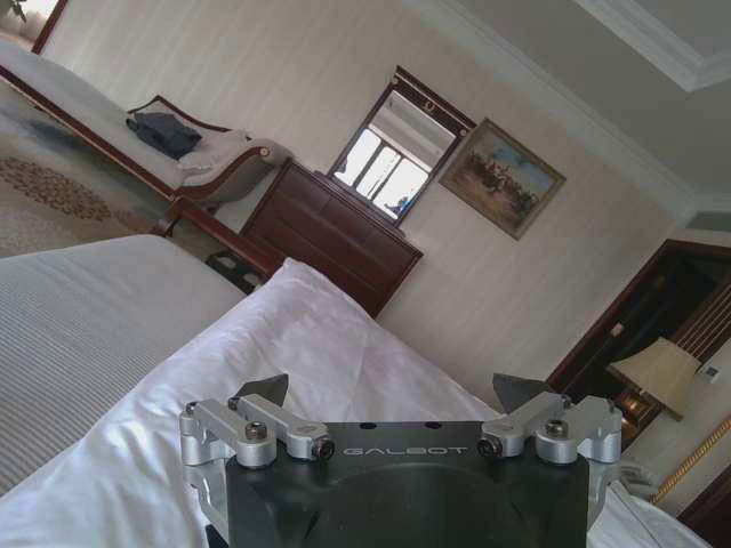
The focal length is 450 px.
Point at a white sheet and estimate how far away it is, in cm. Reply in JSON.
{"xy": [115, 491], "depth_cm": 46.1}
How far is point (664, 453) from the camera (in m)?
2.398
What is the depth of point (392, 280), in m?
3.231
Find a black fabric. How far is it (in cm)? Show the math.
Pixel: (161, 130)
Edges: (135, 114), (191, 149)
Size in pixels = √((191 - 135)² + (149 - 114)²) = 66 px
Real size ≈ 42.4 cm
Depth = focal length · real size / size in pixels = 450 · 42.4 / 66 = 289.1 cm
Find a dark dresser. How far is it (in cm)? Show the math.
Pixel: (308, 219)
Edges: (266, 194), (400, 283)
Size in pixels = √((400 - 266)² + (283 - 194)²) = 161 px
Real size ≈ 113.1 cm
Depth = focal length · real size / size in pixels = 450 · 113.1 / 161 = 316.1 cm
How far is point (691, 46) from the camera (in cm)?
237.0
